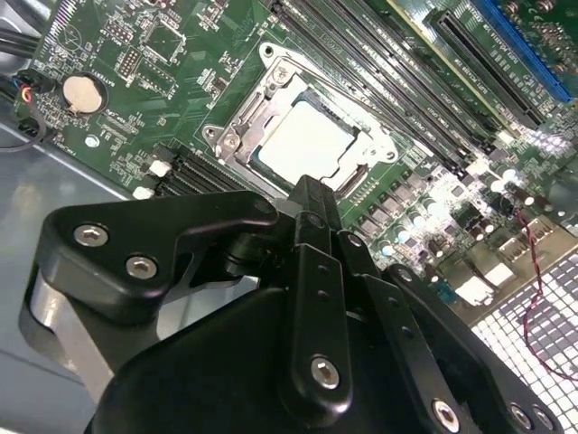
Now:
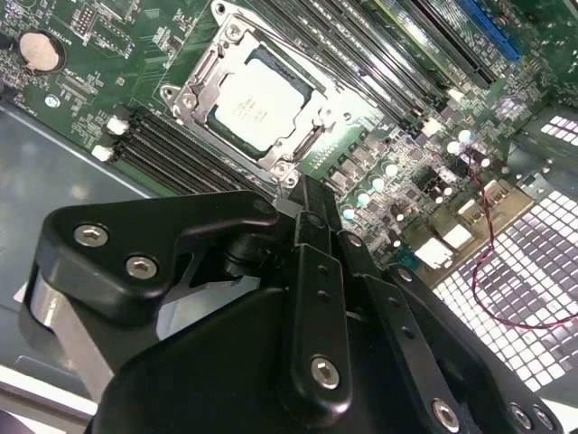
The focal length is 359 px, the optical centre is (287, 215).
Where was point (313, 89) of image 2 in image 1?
[359, 129]
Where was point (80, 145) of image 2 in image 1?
[119, 183]
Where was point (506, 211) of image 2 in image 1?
[550, 250]
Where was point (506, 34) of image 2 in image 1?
[559, 78]
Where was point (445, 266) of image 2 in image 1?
[485, 303]
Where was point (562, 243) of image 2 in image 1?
out of view
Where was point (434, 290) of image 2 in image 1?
[474, 326]
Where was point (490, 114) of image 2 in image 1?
[535, 152]
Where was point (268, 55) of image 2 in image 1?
[315, 97]
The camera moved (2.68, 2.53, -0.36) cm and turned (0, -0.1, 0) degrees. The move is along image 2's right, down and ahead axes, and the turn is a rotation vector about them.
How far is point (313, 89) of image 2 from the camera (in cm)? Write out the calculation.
Same point in image 1: (359, 129)
Lens distortion: small
Corrected for the turn = (359, 129) rotated by (0, 0.1, 0) degrees = (360, 129)
Parallax in x = 360 - 313 = 47 px
Pixels from centre = 360 - 287 = 73 px
Depth = (focal length * move right - pixels from centre * move ahead) / parallax = (359 * 2.68 - 73 * (-0.36)) / 47 = (962.12 - (-26.28)) / 47 = 988.4 / 47 = 21.0 cm
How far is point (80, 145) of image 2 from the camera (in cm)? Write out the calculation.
Same point in image 1: (119, 183)
Lens distortion: small
Corrected for the turn = (119, 183) rotated by (0, 0.1, 0) degrees = (120, 183)
Parallax in x = 120 - 80 = 40 px
Pixels from centre = 120 - 287 = -167 px
Depth = (focal length * move right - pixels from centre * move ahead) / parallax = (359 * 2.68 - (-167) * (-0.36)) / 40 = (962.12 - 60.12) / 40 = 902 / 40 = 22.6 cm
